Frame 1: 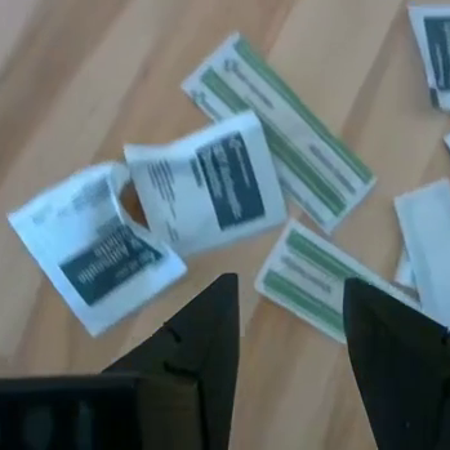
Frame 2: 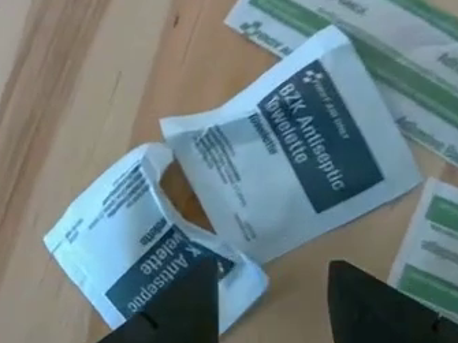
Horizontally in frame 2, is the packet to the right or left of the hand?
left

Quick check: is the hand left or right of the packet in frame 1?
right

